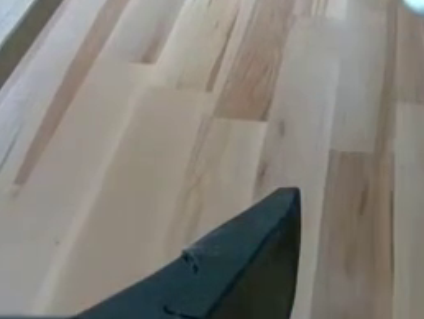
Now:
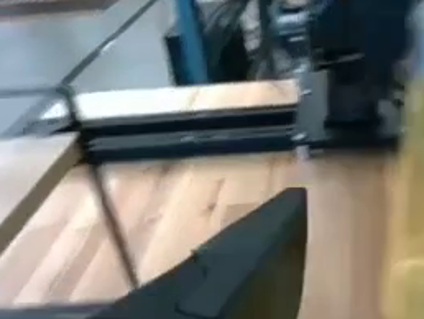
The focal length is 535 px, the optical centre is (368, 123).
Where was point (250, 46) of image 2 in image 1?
out of view
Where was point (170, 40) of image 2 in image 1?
out of view
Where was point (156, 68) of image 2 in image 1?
out of view
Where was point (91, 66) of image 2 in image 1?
out of view
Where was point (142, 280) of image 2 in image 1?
out of view
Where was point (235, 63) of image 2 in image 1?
out of view
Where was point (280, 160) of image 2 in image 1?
out of view
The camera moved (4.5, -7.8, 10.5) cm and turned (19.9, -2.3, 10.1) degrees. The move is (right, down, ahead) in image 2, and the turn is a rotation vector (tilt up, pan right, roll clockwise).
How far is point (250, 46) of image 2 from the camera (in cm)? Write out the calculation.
Same point in image 1: out of view, so can't triangulate
Estimated depth ≈ 247.5 cm
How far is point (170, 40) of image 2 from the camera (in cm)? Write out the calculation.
Same point in image 1: out of view, so can't triangulate
Estimated depth ≈ 197.1 cm
